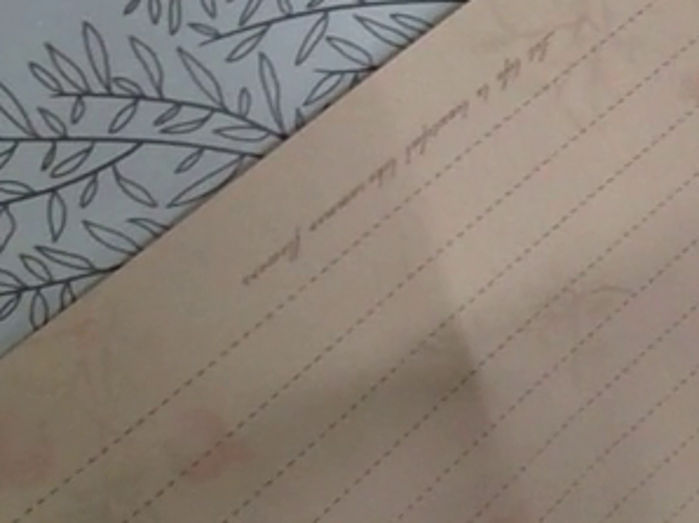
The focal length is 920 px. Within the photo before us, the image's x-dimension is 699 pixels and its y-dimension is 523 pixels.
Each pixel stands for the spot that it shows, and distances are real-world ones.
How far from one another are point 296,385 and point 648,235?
0.178 feet

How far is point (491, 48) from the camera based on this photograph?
0.12 meters

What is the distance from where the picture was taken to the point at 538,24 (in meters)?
0.12

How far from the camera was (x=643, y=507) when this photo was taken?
13.5cm

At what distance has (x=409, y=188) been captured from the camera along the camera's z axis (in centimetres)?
11.3

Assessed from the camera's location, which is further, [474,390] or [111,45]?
[474,390]

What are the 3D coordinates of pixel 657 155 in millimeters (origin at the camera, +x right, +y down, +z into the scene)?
(42, -15, 128)

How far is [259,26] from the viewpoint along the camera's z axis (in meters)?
0.10

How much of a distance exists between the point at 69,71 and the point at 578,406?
0.08 metres

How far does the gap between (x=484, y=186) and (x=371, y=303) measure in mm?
21

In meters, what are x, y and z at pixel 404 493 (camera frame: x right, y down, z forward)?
(0.007, 0.030, 0.119)

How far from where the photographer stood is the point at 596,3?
121 millimetres

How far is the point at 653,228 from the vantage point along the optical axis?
0.424 ft

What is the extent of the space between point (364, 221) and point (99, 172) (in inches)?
1.27

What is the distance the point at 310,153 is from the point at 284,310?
0.062 ft

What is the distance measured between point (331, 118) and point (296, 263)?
0.02 meters

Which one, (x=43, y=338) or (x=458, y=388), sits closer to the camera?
(x=43, y=338)

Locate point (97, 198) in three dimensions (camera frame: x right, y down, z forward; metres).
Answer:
(-0.028, -0.007, 0.099)

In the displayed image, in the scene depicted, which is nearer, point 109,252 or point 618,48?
point 109,252

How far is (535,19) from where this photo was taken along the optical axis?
117mm

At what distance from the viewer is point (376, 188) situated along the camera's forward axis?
11.2 centimetres
